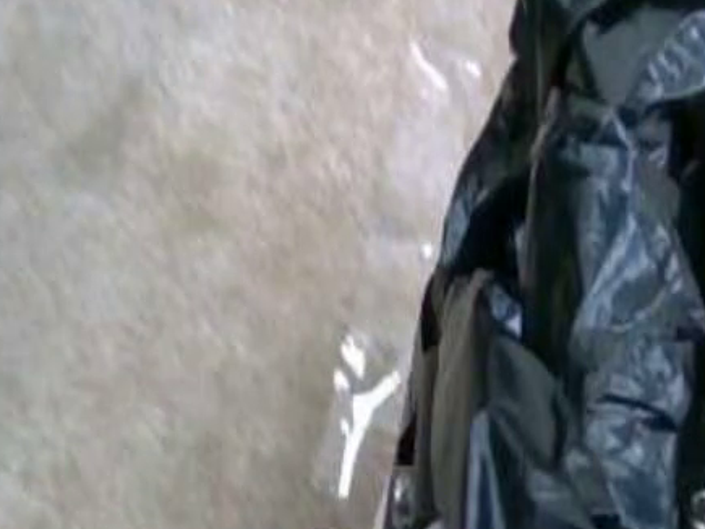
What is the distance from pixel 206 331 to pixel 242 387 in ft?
0.095

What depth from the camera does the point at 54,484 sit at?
37.6cm

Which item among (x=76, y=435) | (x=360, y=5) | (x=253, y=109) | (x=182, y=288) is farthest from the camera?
(x=360, y=5)

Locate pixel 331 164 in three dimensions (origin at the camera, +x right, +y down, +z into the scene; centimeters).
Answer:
(-1.1, -4.5, 49.2)

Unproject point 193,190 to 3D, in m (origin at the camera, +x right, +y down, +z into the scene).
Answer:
(-0.085, -0.030, 0.457)

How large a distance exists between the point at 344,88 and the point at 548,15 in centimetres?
40.6

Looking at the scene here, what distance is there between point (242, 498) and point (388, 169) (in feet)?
0.609

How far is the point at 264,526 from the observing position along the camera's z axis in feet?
1.296

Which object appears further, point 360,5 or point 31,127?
point 360,5

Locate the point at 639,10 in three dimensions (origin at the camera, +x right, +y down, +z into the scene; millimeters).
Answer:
(41, -27, 111)

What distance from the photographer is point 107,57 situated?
1.543 feet

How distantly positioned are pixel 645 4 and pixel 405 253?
374mm

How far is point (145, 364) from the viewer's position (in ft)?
1.344

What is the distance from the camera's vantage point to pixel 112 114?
45.8cm

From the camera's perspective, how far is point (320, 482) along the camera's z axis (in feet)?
1.353

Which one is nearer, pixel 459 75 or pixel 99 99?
pixel 99 99

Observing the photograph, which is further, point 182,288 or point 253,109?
point 253,109

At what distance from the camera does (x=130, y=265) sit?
428 millimetres

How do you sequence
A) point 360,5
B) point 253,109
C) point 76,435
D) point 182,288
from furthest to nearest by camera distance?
point 360,5, point 253,109, point 182,288, point 76,435

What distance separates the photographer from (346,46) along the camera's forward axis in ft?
1.745

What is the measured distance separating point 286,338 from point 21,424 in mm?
129

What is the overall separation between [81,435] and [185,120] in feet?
0.492

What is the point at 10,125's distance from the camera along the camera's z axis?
43.6 cm
